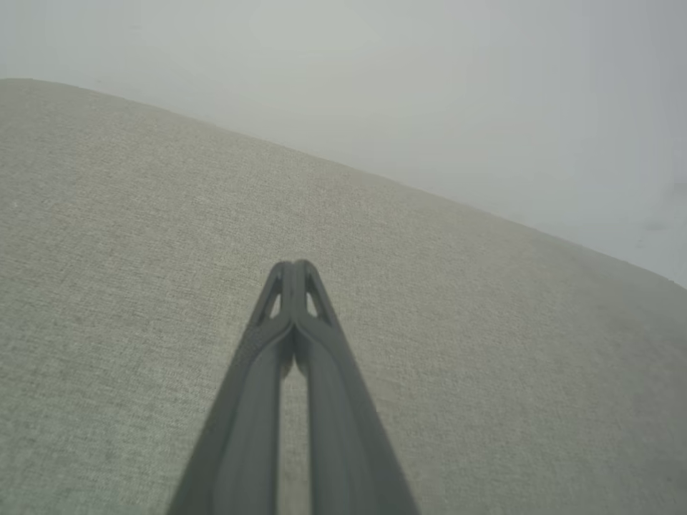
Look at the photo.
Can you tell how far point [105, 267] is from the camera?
~20.3 centimeters.
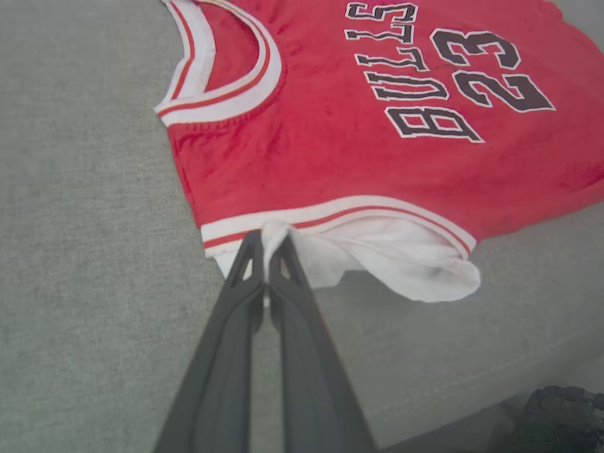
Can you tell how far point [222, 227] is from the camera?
~16.8 centimeters.
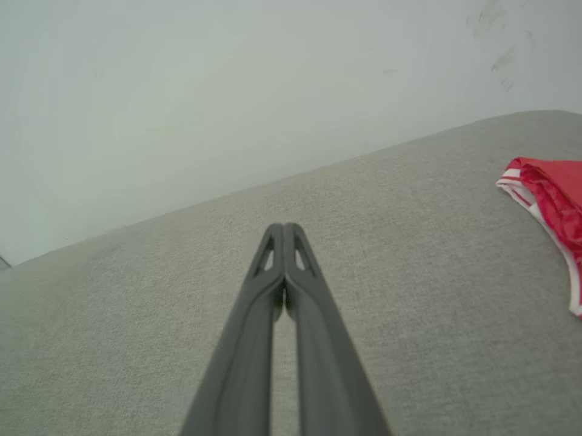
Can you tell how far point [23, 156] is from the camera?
~69.4 centimeters.
